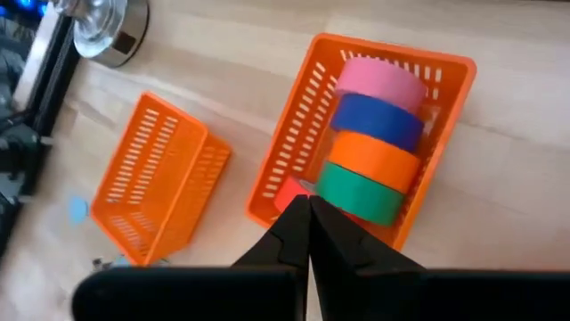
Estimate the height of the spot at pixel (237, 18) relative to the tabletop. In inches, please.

0.0

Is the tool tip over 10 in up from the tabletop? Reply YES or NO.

NO.

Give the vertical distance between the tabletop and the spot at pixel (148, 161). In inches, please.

0.8

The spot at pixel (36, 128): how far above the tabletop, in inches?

0.7

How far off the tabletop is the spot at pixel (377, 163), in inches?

2.4

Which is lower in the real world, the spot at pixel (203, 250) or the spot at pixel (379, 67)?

spot at pixel (203, 250)

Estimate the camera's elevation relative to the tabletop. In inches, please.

9.7

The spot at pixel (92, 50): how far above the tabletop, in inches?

1.3

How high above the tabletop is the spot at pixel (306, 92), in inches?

1.7

